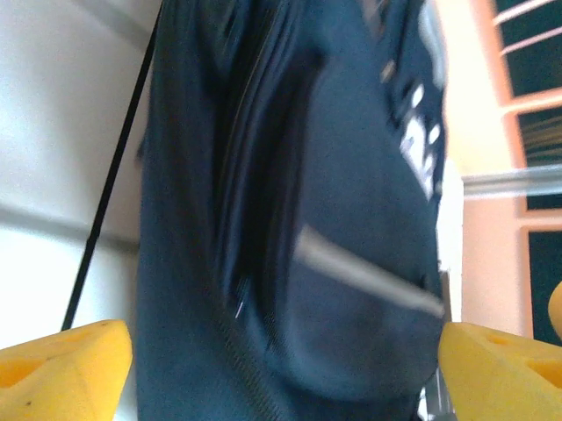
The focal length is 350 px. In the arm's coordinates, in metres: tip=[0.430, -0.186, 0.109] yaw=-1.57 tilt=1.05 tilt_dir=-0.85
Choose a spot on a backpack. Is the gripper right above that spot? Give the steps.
Backpack: at (233, 210)
Going straight down, the gripper lands at: (195, 324)
Error right in the image ≈ 0.010 m
Error up in the image ≈ 0.039 m
Image right, in the arm's axes = (cos(yaw), sin(yaw)) = (cos(-1.57), sin(-1.57)) = (0.001, -1.000)
Image up, in the arm's axes = (-sin(yaw), cos(yaw)) = (1.000, 0.001)
Move = error right * image right + error up * image up = 0.010 * (0.001, -1.000) + 0.039 * (1.000, 0.001) = (0.039, -0.010) m
Goal = tip + move = (0.430, -0.186) + (0.039, -0.010) = (0.469, -0.196) m
Distance to move = sqrt(0.039^2 + (-0.010)^2) = 0.040 m
Lined up (within 0.02 m)? 0.040 >= 0.02, so no
